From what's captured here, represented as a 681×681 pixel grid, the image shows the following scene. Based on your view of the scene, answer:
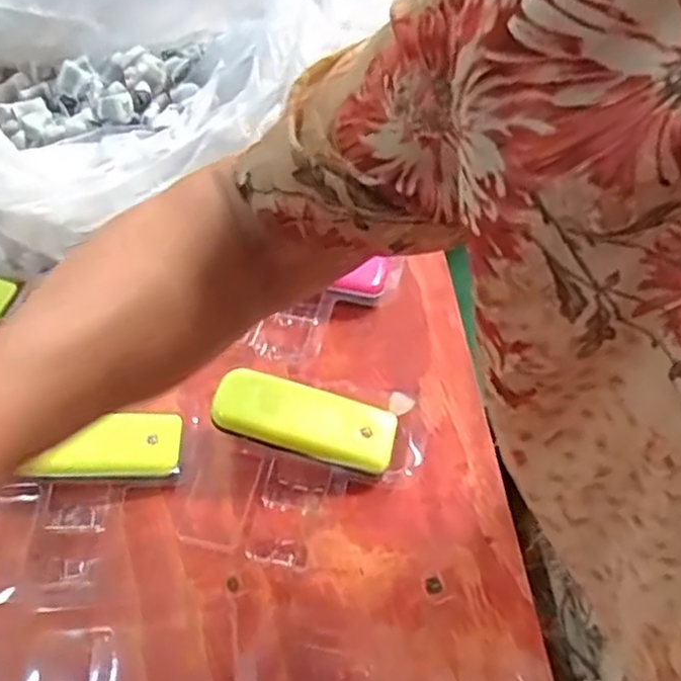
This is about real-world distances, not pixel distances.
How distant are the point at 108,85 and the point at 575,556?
56.0 cm

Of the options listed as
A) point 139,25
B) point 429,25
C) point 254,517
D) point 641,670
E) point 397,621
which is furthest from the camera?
point 139,25

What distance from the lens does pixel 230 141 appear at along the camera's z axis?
51.6 cm

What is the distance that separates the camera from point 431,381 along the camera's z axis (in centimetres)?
44.1

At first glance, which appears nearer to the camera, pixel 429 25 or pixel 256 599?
pixel 429 25

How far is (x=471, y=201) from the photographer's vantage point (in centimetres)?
22.9

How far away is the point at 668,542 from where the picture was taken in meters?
0.26

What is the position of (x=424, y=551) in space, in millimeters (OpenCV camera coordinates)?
(42, 111, 361)

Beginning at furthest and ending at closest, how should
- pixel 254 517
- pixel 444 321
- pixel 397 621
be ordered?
pixel 444 321 > pixel 254 517 > pixel 397 621

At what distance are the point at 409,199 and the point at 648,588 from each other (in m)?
0.17

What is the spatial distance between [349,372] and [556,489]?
18.1 centimetres

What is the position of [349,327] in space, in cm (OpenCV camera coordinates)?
(0.4, -0.8, 47.2)

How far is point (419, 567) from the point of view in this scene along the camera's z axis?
35.6cm

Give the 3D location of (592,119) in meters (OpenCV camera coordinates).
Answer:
(0.069, -0.061, 0.206)

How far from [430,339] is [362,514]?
14.1cm

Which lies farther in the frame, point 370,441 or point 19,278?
point 19,278

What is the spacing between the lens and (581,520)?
289 mm

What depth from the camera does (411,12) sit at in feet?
0.80

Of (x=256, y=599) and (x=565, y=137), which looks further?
(x=256, y=599)

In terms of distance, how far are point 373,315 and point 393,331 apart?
17 millimetres

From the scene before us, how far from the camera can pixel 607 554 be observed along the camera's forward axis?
29.2cm

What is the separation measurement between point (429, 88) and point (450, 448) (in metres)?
0.23

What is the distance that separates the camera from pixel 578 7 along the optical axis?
7.60 inches
